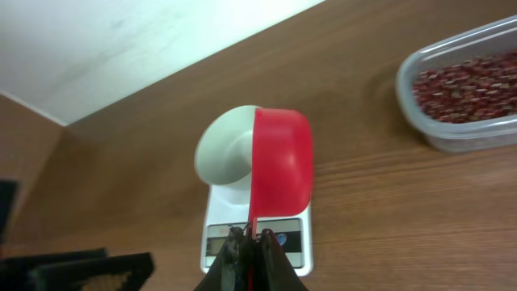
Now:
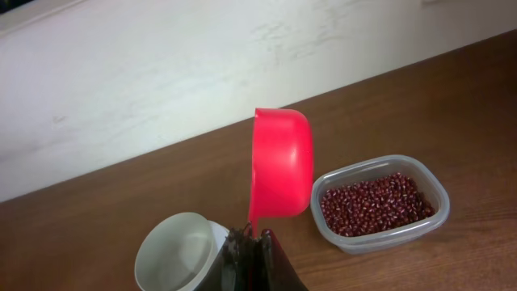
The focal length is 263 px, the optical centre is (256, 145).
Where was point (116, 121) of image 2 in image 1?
[170, 22]
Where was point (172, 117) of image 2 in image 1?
[227, 11]
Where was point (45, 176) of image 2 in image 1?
[119, 87]
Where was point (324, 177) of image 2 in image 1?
[421, 52]
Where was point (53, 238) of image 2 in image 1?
[133, 140]
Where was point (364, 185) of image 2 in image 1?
[483, 61]
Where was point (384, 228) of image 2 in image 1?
[510, 114]
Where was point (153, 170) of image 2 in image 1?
[213, 74]
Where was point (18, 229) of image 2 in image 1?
[107, 133]
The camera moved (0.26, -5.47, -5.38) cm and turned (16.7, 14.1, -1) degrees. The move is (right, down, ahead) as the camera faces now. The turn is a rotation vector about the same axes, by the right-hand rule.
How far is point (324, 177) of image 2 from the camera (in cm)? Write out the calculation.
In image 1: (421, 52)
Lens distortion: small
With the camera's turn undone = (421, 52) rotated by (-16.7, -14.1, 1) degrees = (336, 140)
Shift in y = 140 - 177 = -37 px
Pixels from centre = 140 - 145 = -5 px
Depth = (focal length * move down - pixels from centre * move ahead) / shift = (263 * (-5.47) - (-5) * (-5.38)) / (-37) = (-1438.61 - 26.9) / (-37) = -1465.51 / (-37) = 39.6 cm
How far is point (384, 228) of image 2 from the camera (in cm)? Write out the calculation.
In image 1: (510, 114)
Lens distortion: small
With the camera's turn undone = (510, 114) rotated by (-16.7, -14.1, 1) degrees = (409, 194)
Shift in y = 194 - 228 = -34 px
Pixels from centre = 194 - 145 = 49 px
Depth = (focal length * move down - pixels from centre * move ahead) / shift = (263 * (-5.47) - 49 * (-5.38)) / (-34) = (-1438.61 - (-263.62)) / (-34) = -1174.99 / (-34) = 34.6 cm
